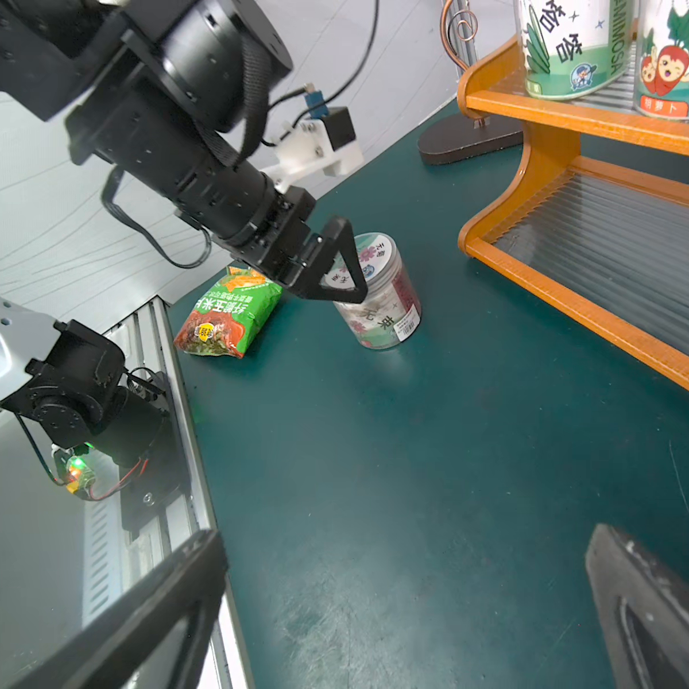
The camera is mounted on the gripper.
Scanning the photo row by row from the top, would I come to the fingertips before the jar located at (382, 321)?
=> no
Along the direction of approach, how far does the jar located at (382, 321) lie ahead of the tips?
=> 11.8 in
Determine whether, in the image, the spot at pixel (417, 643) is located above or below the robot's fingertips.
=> below
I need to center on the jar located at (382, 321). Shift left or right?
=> left
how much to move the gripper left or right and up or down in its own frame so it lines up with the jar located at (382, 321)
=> left 0.9 in, down 3.1 in
